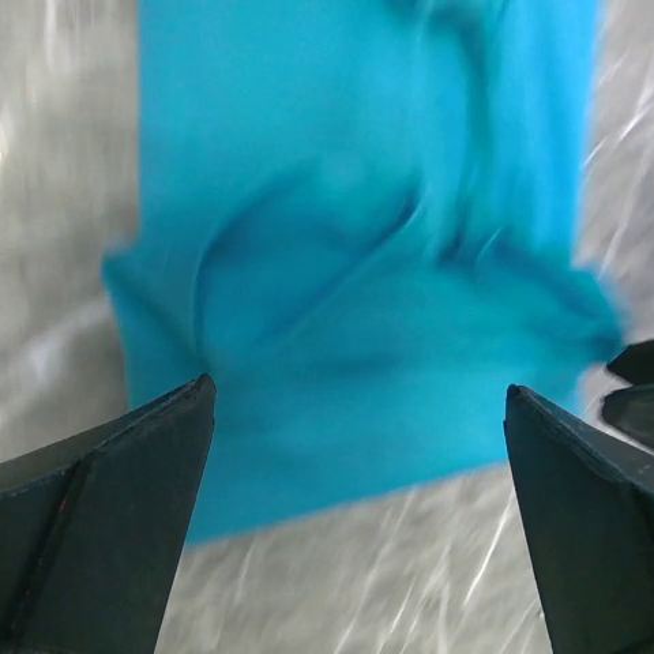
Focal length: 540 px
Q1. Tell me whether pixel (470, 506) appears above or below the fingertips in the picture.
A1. below

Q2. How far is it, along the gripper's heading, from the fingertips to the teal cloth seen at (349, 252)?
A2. roughly 80 millimetres

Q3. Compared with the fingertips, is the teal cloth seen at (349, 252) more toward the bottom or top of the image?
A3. top

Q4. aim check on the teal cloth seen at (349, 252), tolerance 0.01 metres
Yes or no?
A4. no

